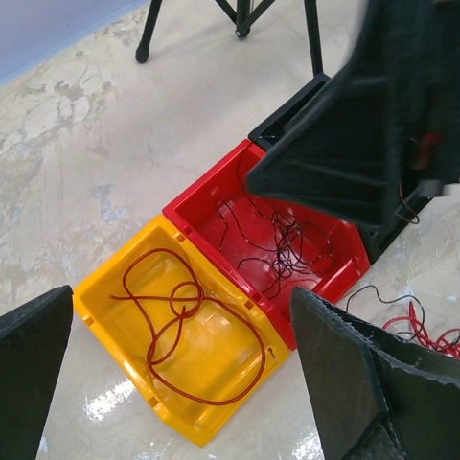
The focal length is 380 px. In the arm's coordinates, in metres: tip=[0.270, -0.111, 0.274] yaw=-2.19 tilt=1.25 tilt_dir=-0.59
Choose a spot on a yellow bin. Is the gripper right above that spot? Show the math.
Yellow bin: at (212, 364)
Going straight down, the gripper lands at: (213, 355)
Offset right in the picture ≈ -0.001 m
Offset up in the picture ≈ -0.009 m
Picture right, in the arm's axes = (cos(yaw), sin(yaw)) = (cos(-2.19), sin(-2.19)) = (-0.580, -0.814)
Picture up, in the arm's axes = (-sin(yaw), cos(yaw)) = (0.814, -0.580)
Move = offset right · picture right + offset up · picture up = -0.001 · (-0.580, -0.814) + (-0.009) · (0.814, -0.580) = (-0.007, 0.006) m
New position = tip + move = (0.270, -0.111) + (-0.007, 0.006) = (0.263, -0.105) m
Length of the move = √((-0.007)² + 0.006²) = 0.009 m
Lined up (within 0.02 m)? 0.009 < 0.02, so yes
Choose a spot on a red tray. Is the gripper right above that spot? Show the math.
Red tray: at (332, 249)
Going straight down, the gripper lands at: (213, 355)
Offset right in the picture ≈ 0.129 m
Offset up in the picture ≈ 0.103 m
Picture right, in the arm's axes = (cos(yaw), sin(yaw)) = (cos(-2.19), sin(-2.19)) = (-0.580, -0.814)
Picture up, in the arm's axes = (-sin(yaw), cos(yaw)) = (0.814, -0.580)
Move = offset right · picture right + offset up · picture up = 0.129 · (-0.580, -0.814) + 0.103 · (0.814, -0.580) = (0.009, -0.165) m
New position = tip + move = (0.270, -0.111) + (0.009, -0.165) = (0.279, -0.276) m
Length of the move = √(0.009² + (-0.165)²) = 0.165 m
Lined up (within 0.02 m)? 0.165 ≥ 0.02, so no
